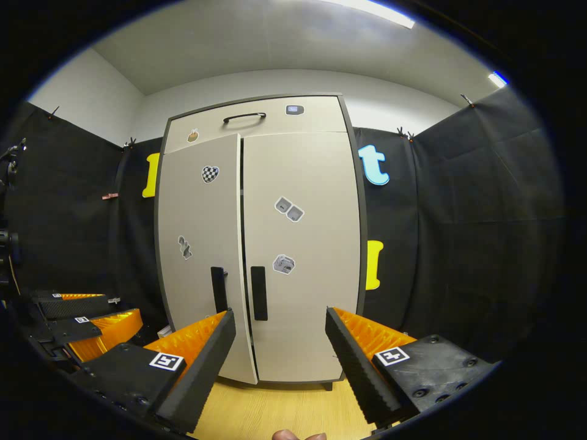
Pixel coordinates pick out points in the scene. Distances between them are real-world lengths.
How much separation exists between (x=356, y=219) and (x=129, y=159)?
126.1cm

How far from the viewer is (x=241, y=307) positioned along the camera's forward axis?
312mm

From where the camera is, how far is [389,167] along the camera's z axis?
1.074 m

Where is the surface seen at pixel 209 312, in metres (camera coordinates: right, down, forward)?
(-0.166, 0.214, 0.330)

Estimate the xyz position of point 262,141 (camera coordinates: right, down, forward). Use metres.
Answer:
(-0.068, -0.204, 0.411)

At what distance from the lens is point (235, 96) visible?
3.514ft

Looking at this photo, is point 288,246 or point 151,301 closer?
point 288,246

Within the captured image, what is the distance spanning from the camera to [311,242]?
15.62 inches

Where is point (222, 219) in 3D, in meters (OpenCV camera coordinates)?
(-0.126, -0.001, 0.334)

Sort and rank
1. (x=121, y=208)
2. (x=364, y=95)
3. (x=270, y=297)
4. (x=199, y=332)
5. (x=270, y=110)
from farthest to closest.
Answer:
(x=364, y=95) > (x=121, y=208) > (x=270, y=110) > (x=270, y=297) > (x=199, y=332)

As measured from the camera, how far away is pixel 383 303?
1006 millimetres

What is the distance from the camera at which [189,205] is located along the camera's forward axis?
14.28 inches

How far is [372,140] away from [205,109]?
3.341 ft

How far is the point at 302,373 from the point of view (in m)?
0.378

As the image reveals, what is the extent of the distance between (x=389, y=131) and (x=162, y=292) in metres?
1.542

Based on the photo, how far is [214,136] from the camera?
17.17 inches

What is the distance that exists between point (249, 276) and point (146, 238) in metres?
0.817

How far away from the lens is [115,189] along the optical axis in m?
0.778

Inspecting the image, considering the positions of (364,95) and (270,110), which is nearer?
(270,110)

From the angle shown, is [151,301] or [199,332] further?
[151,301]

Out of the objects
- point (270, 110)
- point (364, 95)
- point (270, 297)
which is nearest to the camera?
point (270, 297)

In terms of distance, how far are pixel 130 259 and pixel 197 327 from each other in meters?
1.081

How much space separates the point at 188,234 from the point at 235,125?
33.1 cm
